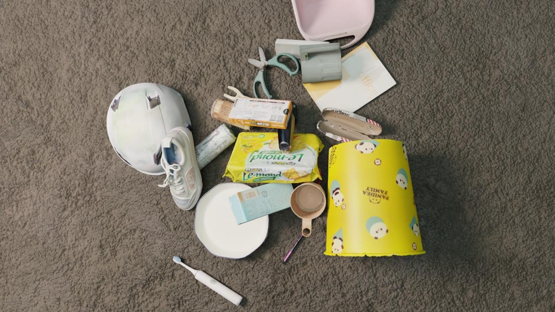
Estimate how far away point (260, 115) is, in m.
1.006
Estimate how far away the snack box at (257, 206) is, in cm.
101.1
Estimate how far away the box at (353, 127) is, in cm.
102.8
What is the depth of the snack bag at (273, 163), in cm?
102.4
